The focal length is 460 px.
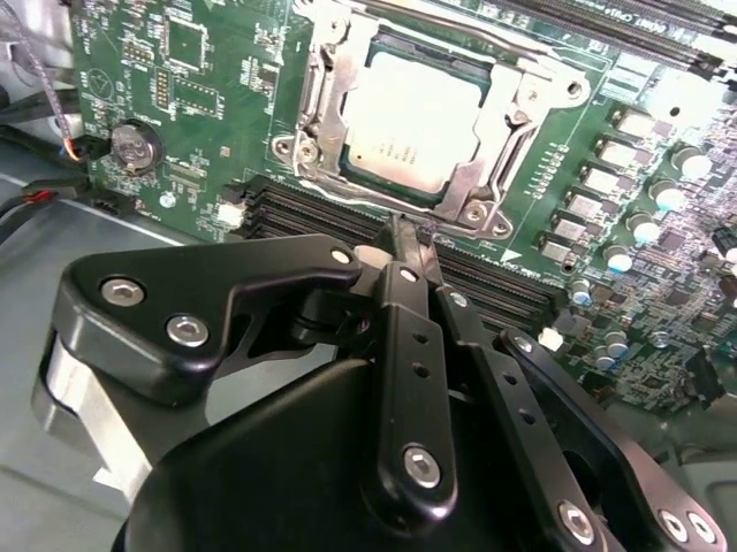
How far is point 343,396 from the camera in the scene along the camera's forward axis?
7.9 cm

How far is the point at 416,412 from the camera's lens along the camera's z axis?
0.07 meters

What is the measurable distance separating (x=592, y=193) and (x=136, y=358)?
15.3cm

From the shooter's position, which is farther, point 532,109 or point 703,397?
point 703,397

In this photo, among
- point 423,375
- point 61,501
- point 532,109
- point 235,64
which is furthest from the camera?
point 235,64

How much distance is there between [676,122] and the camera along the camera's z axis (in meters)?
0.15

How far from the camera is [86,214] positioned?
222 mm

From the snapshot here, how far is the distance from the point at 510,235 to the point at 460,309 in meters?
0.08

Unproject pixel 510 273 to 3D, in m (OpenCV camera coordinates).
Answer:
(0.061, 0.000, 0.193)

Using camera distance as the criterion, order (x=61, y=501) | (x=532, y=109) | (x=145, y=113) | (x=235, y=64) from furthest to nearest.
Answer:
(x=145, y=113) → (x=235, y=64) → (x=532, y=109) → (x=61, y=501)

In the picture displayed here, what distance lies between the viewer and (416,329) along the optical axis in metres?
0.10

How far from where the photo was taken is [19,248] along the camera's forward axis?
7.66 inches

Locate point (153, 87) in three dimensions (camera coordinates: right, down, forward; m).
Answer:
(-0.088, -0.077, 0.187)

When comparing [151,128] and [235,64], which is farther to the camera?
[151,128]

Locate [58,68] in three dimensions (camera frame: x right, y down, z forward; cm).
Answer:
(-14.6, -9.7, 21.3)

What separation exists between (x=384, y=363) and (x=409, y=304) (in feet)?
0.09

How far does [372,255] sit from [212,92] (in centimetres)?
10.4

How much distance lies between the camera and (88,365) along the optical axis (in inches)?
2.79

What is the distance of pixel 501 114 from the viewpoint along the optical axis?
6.00 inches

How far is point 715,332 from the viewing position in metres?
0.18

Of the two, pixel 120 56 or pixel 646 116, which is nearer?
pixel 646 116

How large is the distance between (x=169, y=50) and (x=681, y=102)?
7.17 inches
